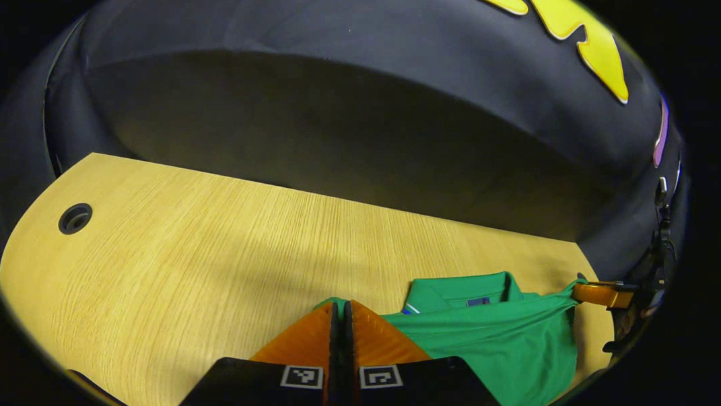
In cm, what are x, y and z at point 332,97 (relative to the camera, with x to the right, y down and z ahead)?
(-2.2, -9.9, 15.7)

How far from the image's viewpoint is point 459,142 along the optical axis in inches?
7.53

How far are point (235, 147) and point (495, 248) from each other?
1.154ft

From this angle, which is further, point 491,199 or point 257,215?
point 491,199

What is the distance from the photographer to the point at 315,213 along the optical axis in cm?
22.1

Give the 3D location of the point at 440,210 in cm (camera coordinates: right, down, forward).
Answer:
(10.3, 1.1, 26.4)

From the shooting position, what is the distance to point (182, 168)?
0.21m

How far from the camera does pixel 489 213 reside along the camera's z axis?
0.908 ft

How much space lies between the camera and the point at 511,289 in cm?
18.6

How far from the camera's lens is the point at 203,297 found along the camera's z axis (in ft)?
0.39

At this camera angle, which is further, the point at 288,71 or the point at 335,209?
the point at 335,209

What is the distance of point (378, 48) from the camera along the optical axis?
0.409 feet

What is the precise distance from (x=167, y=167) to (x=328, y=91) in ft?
0.78

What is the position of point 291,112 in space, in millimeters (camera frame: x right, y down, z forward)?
(-59, -89, 164)

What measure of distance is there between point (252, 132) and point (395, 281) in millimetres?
205

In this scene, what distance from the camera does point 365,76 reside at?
14.4 centimetres

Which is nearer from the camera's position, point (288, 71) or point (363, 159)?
point (288, 71)

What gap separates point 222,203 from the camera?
195mm

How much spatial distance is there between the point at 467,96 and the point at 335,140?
0.429 ft

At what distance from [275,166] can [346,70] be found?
0.420ft

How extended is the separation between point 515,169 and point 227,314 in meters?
0.34
